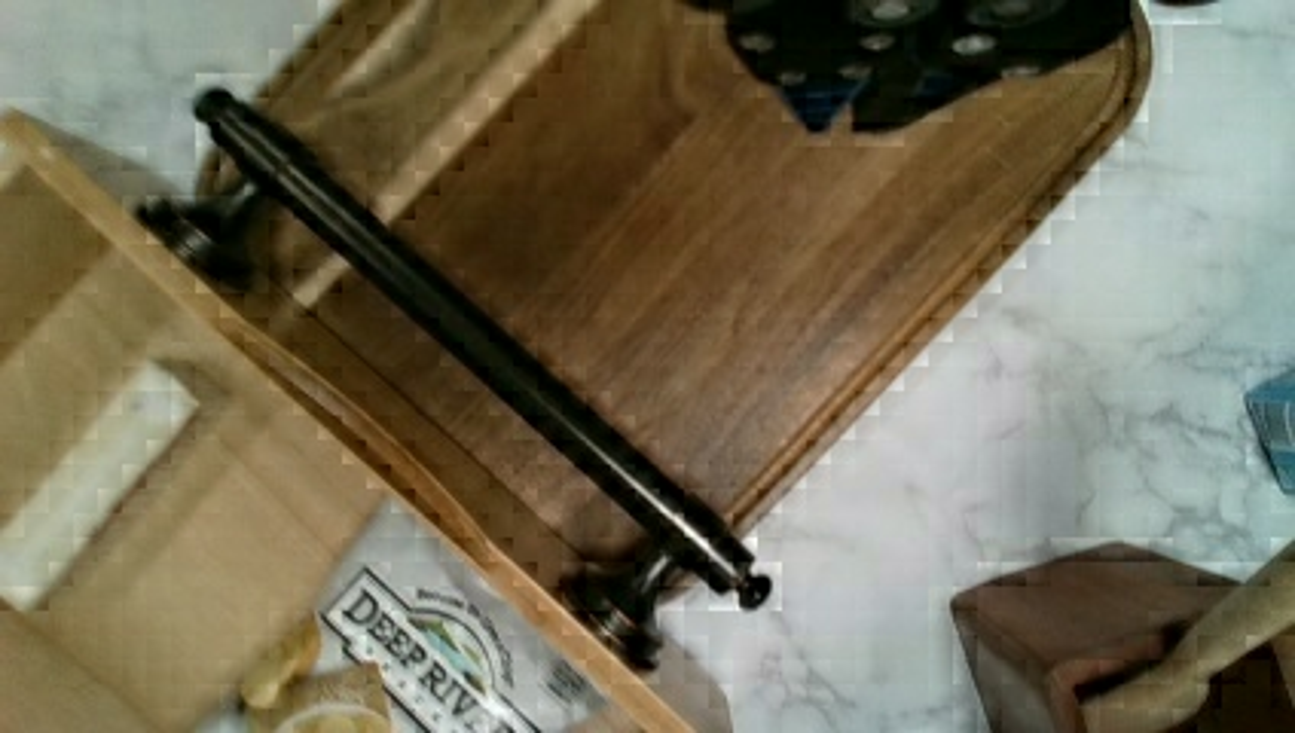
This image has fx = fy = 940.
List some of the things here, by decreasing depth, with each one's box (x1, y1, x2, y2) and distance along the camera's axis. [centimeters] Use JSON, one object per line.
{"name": "brown wooden cutting board", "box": [266, 0, 1148, 559], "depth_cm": 43.2}
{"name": "wooden drawer", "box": [0, 113, 727, 730], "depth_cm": 42.7}
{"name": "white rectangular block", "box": [0, 363, 199, 611], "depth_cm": 39.8}
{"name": "dark wooden block", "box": [953, 544, 1295, 733], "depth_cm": 35.1}
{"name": "wooden utensil", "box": [1081, 544, 1295, 733], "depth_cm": 26.6}

